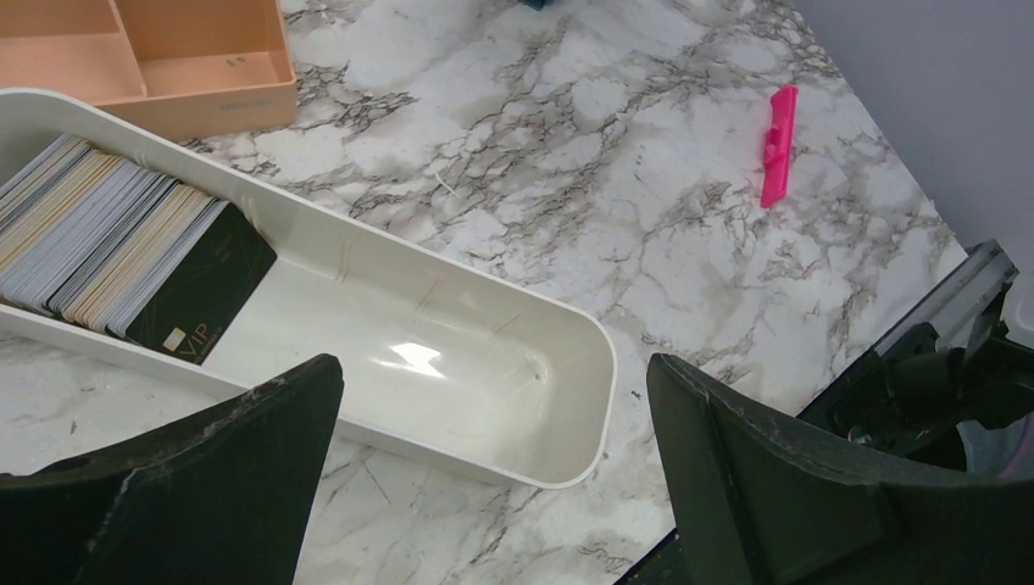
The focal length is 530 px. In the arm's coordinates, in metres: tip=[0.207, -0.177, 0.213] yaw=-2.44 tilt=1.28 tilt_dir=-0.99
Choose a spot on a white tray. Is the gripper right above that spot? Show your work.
White tray: pixel (479, 365)
Spot straight below the gripper: (403, 437)
Gap right in the picture: about 0.056 m
Gap up in the picture: about 0.056 m
Picture right, in the arm's axes = (cos(yaw), sin(yaw)) = (cos(-2.44), sin(-2.44)) = (-0.764, -0.645)
Picture up, in the arm's axes = (-sin(yaw), cos(yaw)) = (0.645, -0.764)
Move = gap right * picture right + gap up * picture up = 0.056 * (-0.764, -0.645) + 0.056 * (0.645, -0.764) = (-0.007, -0.079) m
Target = tip + move = (0.207, -0.177) + (-0.007, -0.079) = (0.200, -0.256) m
Length of the move = sqrt((-0.007)^2 + (-0.079)^2) = 0.079 m
Lined up (within 0.02 m)? 0.079 >= 0.02, so no
